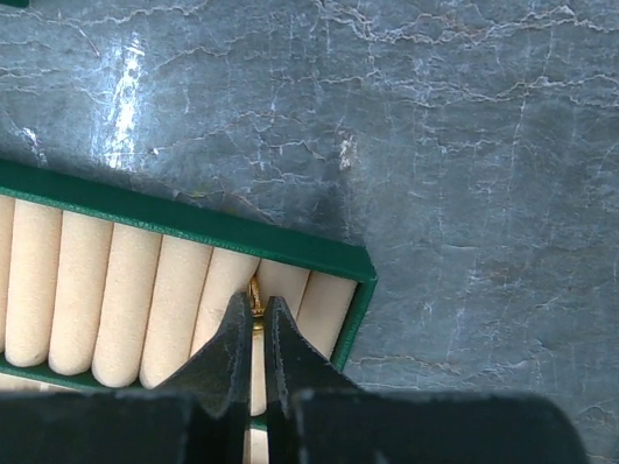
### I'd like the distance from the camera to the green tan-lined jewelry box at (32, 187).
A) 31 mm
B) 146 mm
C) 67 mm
B

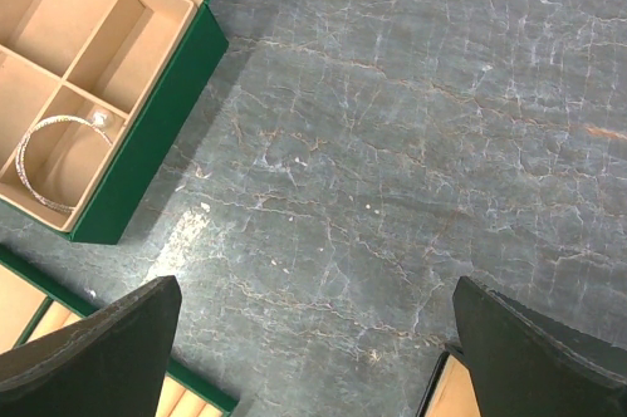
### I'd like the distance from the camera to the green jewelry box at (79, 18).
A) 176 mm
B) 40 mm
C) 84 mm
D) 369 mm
D

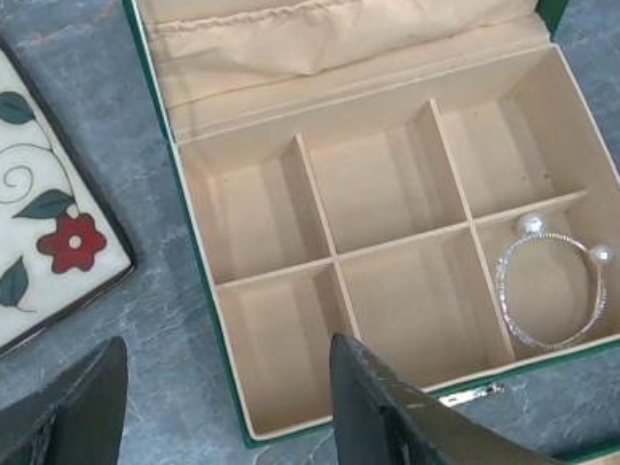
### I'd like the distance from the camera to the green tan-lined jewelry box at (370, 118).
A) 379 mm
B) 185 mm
A

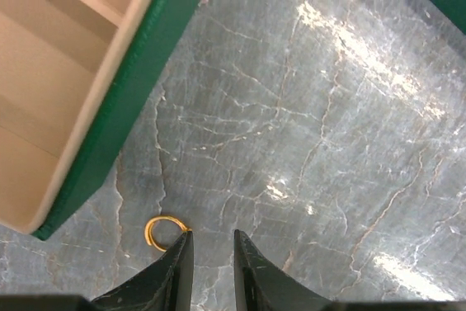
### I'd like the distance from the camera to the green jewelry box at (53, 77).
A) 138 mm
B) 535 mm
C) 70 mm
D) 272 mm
A

